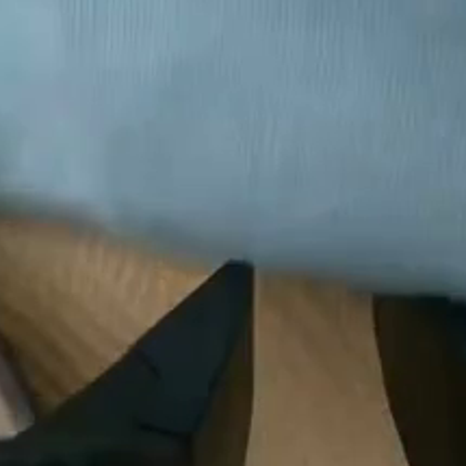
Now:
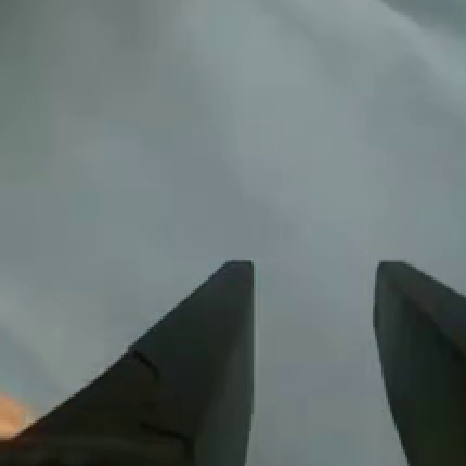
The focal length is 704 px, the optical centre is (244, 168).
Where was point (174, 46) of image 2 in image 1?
out of view
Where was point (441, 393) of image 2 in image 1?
on the gripper
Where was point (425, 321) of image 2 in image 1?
on the gripper
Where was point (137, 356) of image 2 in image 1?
on the gripper
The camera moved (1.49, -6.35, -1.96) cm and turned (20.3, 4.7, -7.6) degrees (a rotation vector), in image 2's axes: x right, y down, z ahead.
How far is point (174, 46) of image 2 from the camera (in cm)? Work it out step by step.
Match in image 1: out of view, so can't triangulate
Depth: about 18.0 cm
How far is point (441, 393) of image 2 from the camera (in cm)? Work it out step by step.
Match in image 1: it moves with the camera, so can't triangulate
Depth: about 7.9 cm
